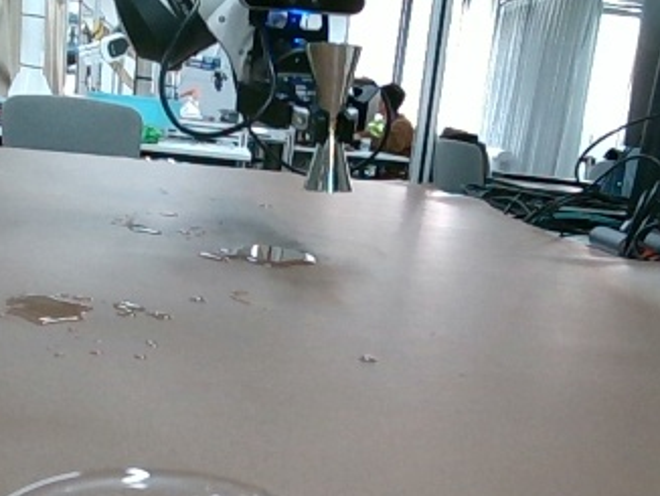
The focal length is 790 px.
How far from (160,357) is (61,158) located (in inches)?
47.16

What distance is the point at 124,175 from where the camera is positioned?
127.1 cm

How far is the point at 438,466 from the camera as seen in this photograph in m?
0.28

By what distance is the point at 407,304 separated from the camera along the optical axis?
1.808ft

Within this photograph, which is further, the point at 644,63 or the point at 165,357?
the point at 644,63

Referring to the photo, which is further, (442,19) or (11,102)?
(11,102)

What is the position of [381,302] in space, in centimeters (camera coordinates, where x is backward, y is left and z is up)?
(-54.9, -3.5, -3.9)

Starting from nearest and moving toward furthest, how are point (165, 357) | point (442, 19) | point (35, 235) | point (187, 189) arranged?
1. point (165, 357)
2. point (35, 235)
3. point (187, 189)
4. point (442, 19)

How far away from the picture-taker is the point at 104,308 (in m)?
0.44

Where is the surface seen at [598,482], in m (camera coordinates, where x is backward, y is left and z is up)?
(-0.287, -0.098, -0.086)

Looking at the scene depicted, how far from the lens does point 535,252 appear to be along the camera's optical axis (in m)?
0.91

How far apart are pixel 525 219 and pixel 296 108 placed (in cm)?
62.6

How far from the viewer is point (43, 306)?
43.2cm

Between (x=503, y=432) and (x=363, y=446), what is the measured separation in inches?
2.69

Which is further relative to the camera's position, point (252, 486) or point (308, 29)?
point (308, 29)

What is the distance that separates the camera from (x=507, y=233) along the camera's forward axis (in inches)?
40.95

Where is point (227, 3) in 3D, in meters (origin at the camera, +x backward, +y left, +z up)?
(-0.764, 0.098, 0.232)

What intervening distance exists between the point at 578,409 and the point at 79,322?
0.836ft

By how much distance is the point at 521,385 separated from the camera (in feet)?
1.30

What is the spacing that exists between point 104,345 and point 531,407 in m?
0.21

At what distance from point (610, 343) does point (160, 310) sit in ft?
0.93

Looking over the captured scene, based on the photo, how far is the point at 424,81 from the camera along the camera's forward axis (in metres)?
1.76

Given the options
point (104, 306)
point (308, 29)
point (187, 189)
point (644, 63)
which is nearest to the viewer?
point (104, 306)
